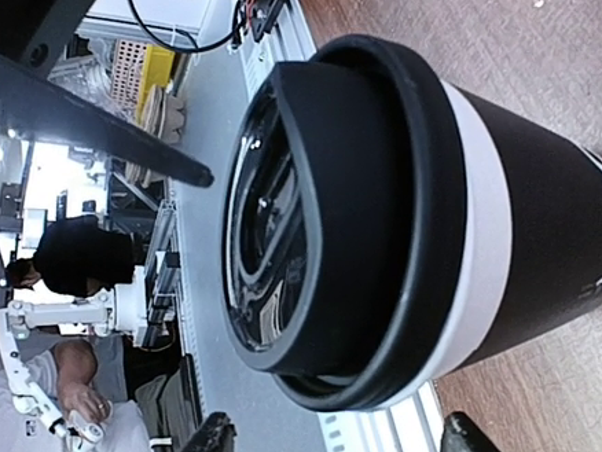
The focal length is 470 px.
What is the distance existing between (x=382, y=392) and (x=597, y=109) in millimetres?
140

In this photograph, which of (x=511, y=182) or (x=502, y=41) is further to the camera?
(x=502, y=41)

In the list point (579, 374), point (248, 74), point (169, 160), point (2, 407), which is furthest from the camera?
point (2, 407)

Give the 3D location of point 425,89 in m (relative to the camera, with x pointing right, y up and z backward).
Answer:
(0.022, 0.024, -0.079)

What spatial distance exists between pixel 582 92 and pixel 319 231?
14.4 centimetres

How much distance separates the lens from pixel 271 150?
0.098 metres

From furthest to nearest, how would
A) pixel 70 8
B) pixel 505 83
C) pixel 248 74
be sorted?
pixel 248 74
pixel 505 83
pixel 70 8

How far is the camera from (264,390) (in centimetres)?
42.5

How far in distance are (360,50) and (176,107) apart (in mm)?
771

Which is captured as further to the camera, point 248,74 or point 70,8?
point 248,74

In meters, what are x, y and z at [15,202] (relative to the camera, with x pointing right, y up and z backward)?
(-2.496, 0.158, -3.565)

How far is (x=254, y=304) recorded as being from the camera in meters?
0.104

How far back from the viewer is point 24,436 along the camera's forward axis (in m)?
0.791

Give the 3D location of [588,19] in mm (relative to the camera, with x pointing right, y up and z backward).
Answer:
(115, 81, -148)

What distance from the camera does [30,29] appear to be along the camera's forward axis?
116mm

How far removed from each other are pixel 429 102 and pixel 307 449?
1.096 feet

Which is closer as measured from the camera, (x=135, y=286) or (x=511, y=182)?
(x=511, y=182)

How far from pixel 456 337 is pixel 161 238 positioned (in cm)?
84.9

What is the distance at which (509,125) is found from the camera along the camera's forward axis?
0.318ft

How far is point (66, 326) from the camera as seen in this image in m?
0.979

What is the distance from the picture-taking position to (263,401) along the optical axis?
1.404 ft

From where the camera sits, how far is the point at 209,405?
601 mm

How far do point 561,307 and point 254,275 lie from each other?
0.077 m
